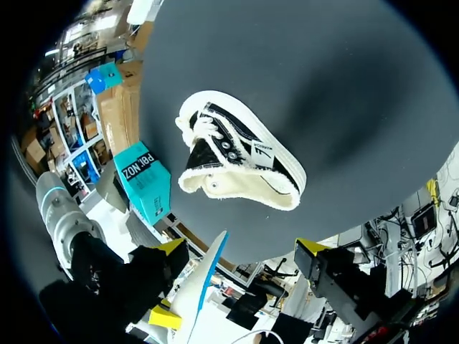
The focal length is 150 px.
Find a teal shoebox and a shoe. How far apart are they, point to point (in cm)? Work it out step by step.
Teal shoebox: pixel (145, 179), depth: about 44.8 cm
Shoe: pixel (238, 159), depth: about 18.1 cm
Difference in the image plane: about 32.1 cm
Depth difference = 44.8 - 18.1 = 26.7 cm
Straight-line distance = sqrt(difference in the image plane^2 + depth difference^2) = sqrt(32.1^2 + 26.7^2) = 41.8 cm
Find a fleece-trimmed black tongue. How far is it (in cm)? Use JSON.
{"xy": [203, 158], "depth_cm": 18.1}
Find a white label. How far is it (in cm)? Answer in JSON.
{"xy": [262, 150], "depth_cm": 19.8}
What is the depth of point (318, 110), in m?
0.167
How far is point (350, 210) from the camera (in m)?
0.214
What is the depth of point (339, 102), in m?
0.144
